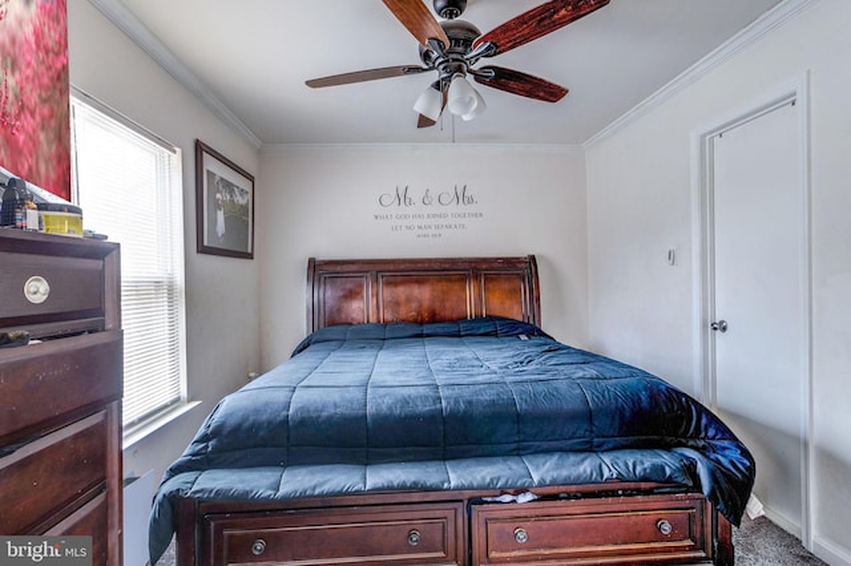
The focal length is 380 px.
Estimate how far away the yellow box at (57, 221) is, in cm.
87.9
